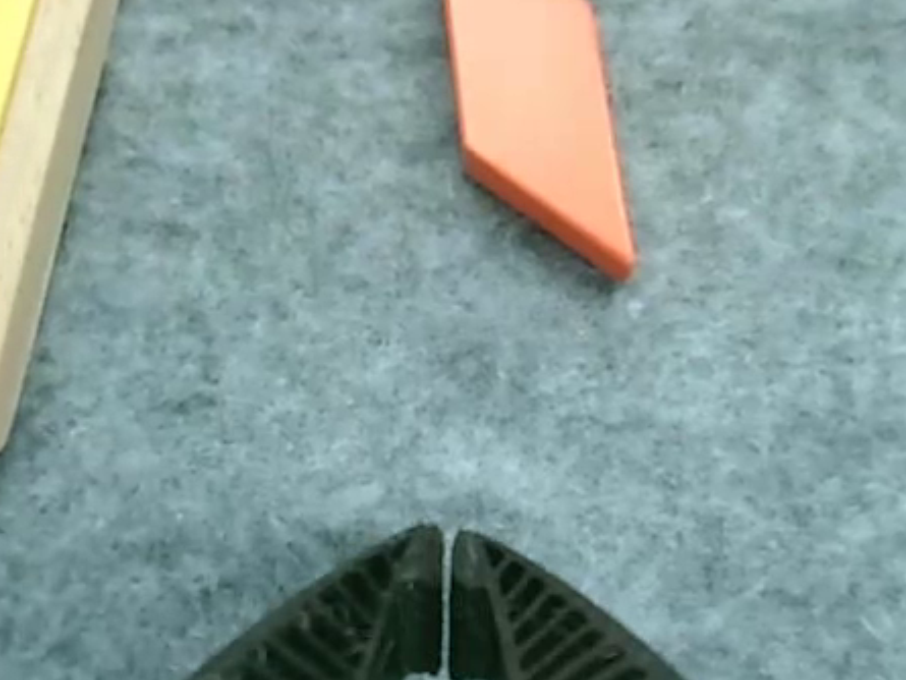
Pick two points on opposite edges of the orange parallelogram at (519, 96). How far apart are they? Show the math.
Physical size ≈ 2.6 cm
Endpoints: (457, 106), (608, 82)
Apparent size = sqrt((608 - 457)^2 + (106 - 82)^2) = 153 px
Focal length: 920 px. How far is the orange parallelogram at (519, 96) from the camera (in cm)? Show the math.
Distance = focal length * physical size / apparent size = 920 * 2.6 / 153 = 15.6 cm
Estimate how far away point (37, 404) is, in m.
0.15
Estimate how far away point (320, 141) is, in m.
0.16
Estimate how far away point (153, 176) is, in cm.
16.2
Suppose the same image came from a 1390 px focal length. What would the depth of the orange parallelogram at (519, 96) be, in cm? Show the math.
Distance = focal length * physical size / apparent size = 1390 * 2.6 / 153 = 23.6 cm
